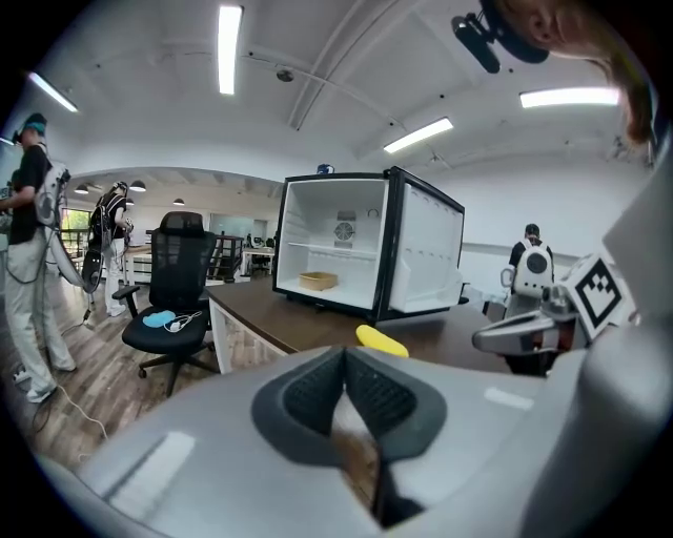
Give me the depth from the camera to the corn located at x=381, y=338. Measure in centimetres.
about 33.6 cm
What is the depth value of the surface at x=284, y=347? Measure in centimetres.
about 34.5 cm
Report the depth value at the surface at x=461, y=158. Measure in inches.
about 106.2 in
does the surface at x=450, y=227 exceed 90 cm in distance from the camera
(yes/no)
no
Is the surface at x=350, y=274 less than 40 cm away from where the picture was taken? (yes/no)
no
